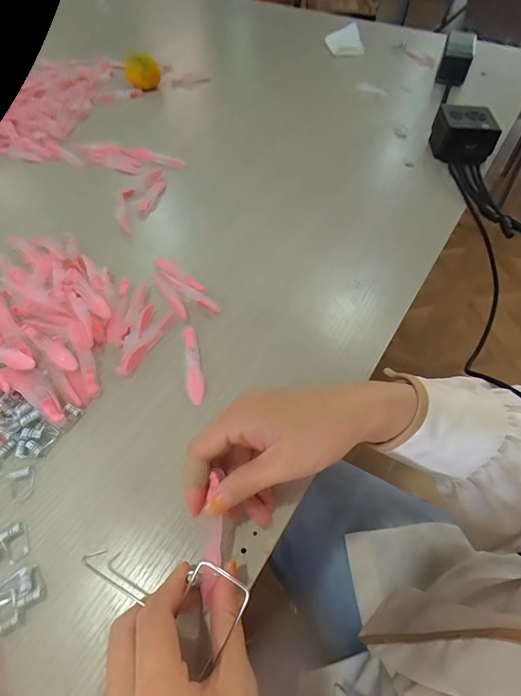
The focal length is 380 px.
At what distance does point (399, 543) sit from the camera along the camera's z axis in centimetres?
42.0

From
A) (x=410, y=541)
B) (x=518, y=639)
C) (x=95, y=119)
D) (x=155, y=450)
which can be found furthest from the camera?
(x=95, y=119)

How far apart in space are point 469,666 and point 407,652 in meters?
0.066

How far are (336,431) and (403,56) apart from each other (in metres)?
1.035

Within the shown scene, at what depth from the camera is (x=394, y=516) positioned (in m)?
0.445

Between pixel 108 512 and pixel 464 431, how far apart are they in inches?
10.28

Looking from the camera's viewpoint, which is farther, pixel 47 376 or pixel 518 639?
pixel 47 376

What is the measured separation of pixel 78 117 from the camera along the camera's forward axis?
0.619m

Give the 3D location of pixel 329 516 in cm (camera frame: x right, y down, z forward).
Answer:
(8.1, 19.8, 44.6)

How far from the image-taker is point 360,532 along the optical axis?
1.419 ft

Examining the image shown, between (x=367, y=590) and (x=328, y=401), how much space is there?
279 mm

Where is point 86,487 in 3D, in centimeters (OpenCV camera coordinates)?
(-13.1, 10.4, 28.3)

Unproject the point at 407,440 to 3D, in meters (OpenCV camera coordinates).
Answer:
(0.102, 0.064, 0.261)

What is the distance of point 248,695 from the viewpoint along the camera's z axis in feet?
0.635

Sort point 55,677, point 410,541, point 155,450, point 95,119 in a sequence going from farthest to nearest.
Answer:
point 95,119
point 410,541
point 155,450
point 55,677

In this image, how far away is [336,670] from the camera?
1.246 ft

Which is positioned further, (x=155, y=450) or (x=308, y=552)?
(x=308, y=552)

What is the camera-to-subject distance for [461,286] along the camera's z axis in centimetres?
136.1

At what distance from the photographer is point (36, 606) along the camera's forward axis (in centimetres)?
23.8

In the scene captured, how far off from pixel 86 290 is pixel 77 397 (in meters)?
0.113

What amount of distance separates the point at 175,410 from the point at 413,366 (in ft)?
3.692

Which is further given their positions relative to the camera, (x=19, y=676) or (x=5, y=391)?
(x=5, y=391)

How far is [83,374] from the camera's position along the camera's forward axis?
12.91 inches
